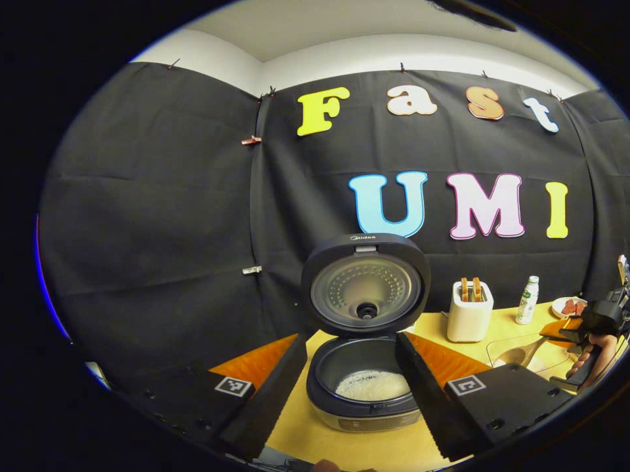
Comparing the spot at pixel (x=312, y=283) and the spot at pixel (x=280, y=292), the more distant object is the spot at pixel (x=280, y=292).
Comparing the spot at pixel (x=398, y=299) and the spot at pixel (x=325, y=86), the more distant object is the spot at pixel (x=325, y=86).
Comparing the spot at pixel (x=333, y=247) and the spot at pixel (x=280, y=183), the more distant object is the spot at pixel (x=280, y=183).
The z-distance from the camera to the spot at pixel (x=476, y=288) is 480 mm.
